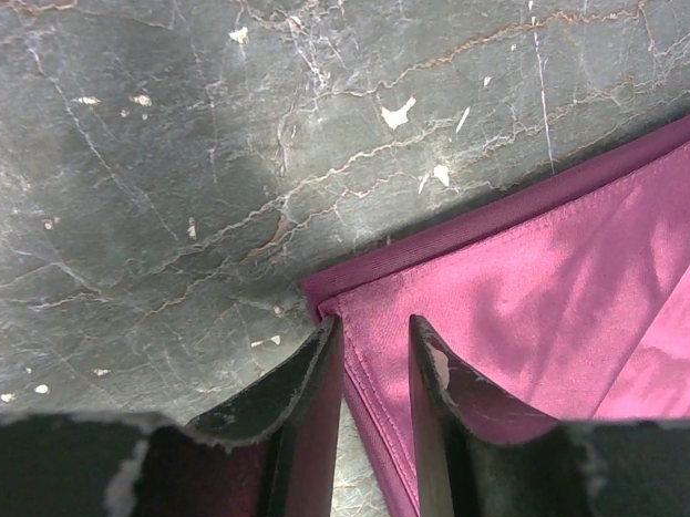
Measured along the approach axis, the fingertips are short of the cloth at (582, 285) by 0.040 m.
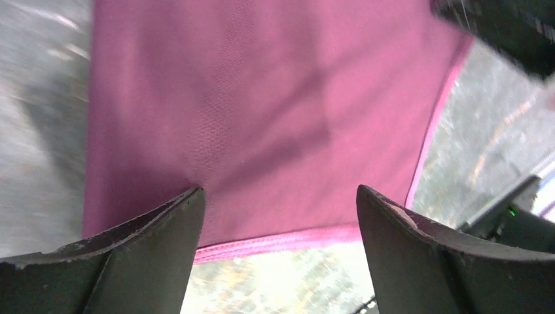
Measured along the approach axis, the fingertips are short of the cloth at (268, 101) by 0.041 m.
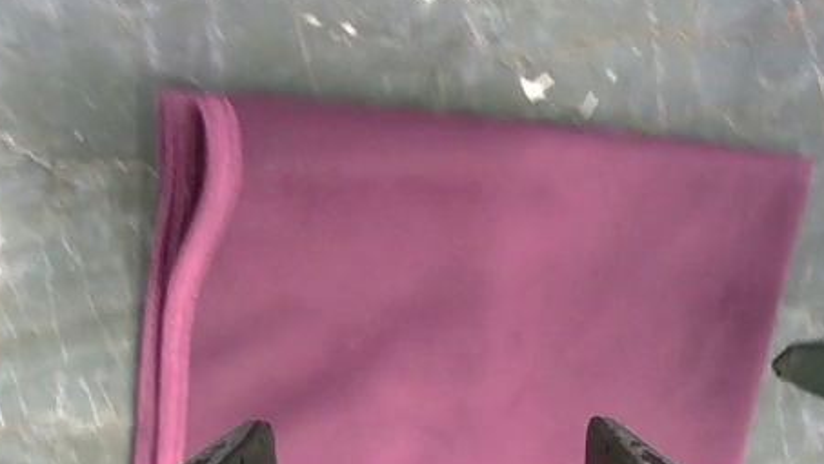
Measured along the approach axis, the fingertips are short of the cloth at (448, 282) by 0.096 m.
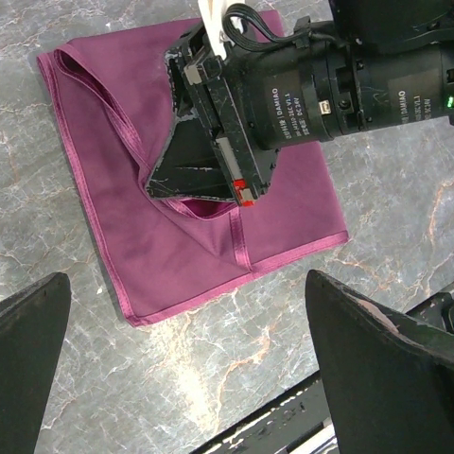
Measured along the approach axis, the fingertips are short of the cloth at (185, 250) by 0.134 m.
